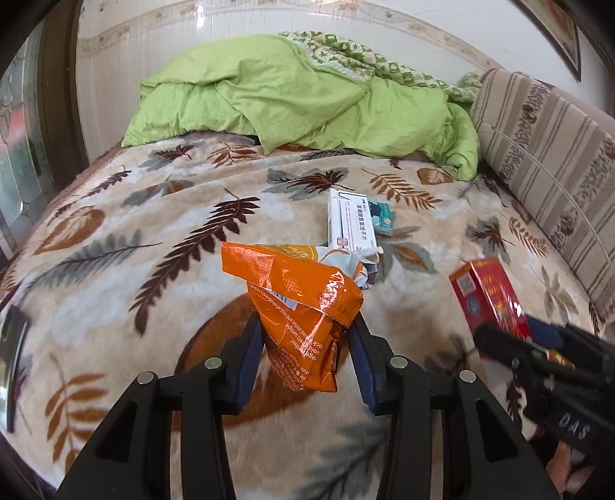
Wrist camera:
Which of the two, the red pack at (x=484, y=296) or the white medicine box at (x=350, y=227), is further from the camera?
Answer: The white medicine box is the more distant one.
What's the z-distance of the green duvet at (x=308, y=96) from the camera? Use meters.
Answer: I'd estimate 0.474 metres.
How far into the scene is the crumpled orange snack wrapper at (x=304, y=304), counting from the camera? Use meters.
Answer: 0.092 metres.
